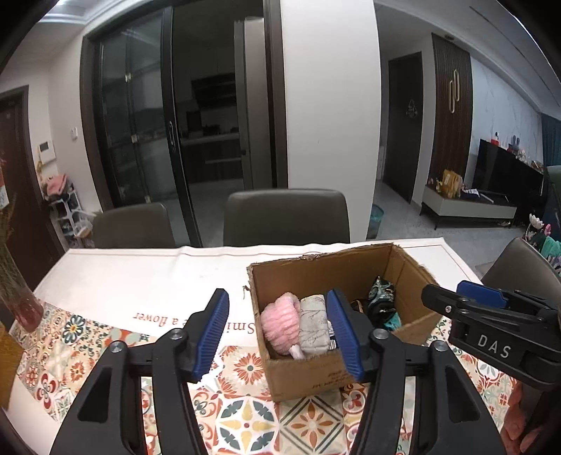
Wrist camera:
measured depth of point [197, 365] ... 69 mm
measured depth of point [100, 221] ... 590 mm
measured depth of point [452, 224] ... 1947 mm
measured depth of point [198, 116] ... 2929 mm
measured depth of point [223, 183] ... 3257 mm
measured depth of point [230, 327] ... 366 mm
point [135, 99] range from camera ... 1041 mm
